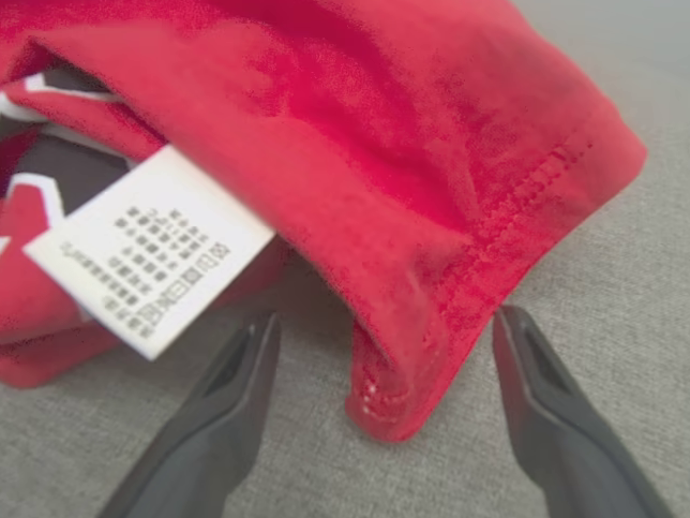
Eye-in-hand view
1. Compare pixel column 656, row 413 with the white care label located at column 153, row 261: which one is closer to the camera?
The white care label located at column 153, row 261.
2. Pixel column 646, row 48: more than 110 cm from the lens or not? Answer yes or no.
No.
